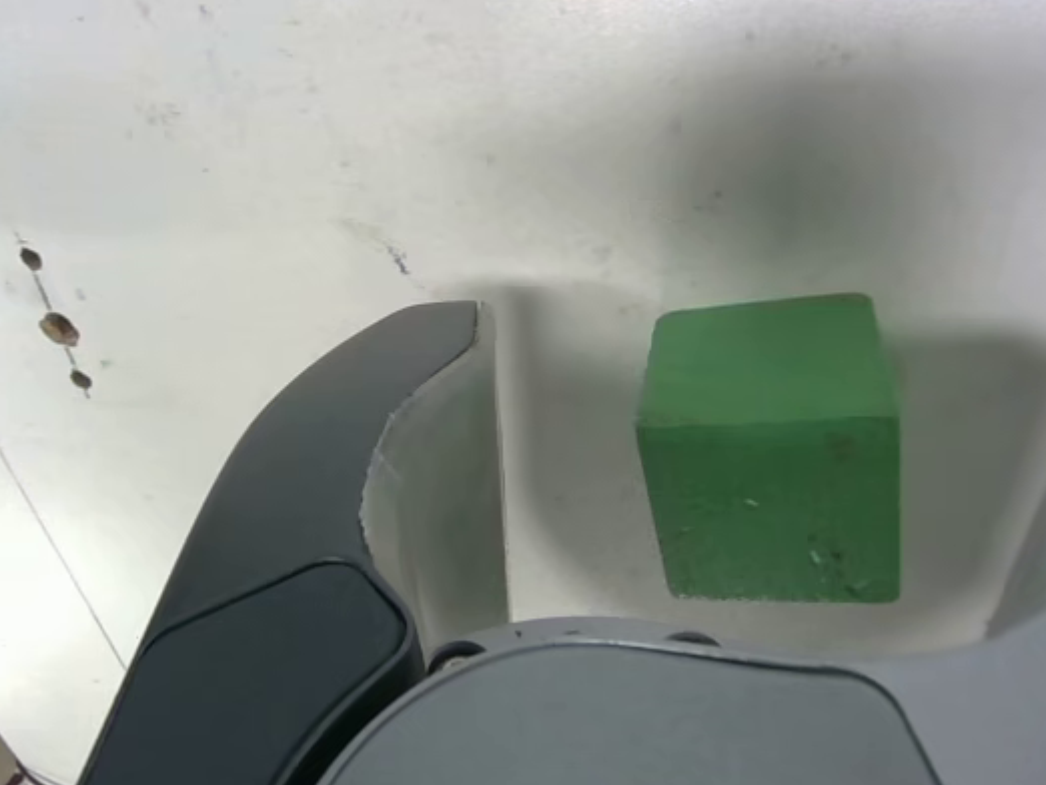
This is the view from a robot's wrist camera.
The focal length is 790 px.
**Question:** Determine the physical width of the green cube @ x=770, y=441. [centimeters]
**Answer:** 3.8

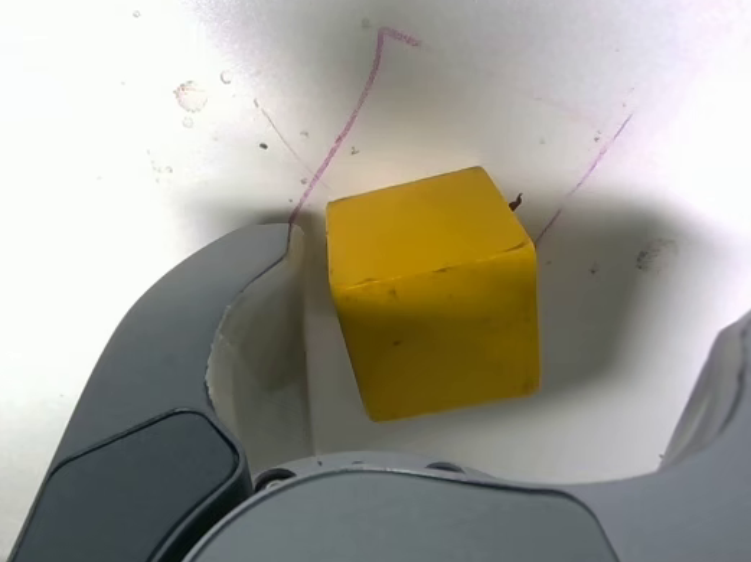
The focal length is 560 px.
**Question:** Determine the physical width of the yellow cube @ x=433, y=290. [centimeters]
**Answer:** 4.0

